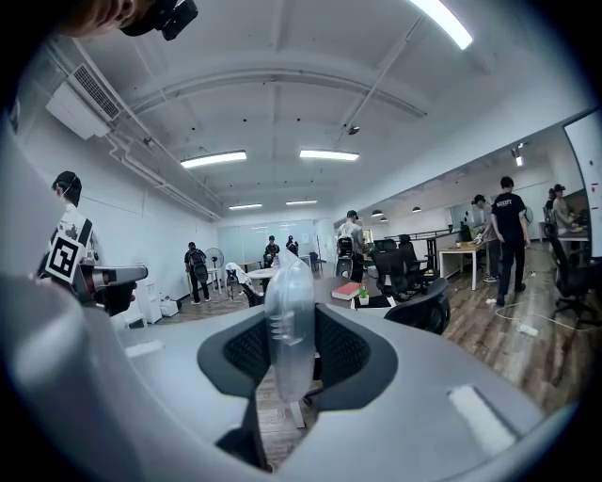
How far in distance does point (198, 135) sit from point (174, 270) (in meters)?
3.396

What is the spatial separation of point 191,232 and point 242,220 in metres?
2.086

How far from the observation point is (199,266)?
3.097 m

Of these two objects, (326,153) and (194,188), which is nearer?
(326,153)

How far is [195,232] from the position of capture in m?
4.292

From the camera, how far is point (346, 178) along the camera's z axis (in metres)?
5.045

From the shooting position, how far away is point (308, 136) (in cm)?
292.8

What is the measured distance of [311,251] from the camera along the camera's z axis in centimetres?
597.6

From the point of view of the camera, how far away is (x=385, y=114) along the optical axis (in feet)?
6.845

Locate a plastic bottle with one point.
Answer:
(287, 321)

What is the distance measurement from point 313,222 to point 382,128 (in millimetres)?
4246

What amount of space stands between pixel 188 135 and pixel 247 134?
127.2cm

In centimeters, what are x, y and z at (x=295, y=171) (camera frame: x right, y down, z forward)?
(-19.9, -221.2, 455.6)

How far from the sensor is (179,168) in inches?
116.28

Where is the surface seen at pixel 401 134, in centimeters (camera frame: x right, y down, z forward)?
(227.4, -235.8, 243.0)

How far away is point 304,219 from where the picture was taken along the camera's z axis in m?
6.057

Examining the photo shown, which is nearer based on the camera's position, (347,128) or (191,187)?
(347,128)

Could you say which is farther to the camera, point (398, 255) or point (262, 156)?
point (262, 156)
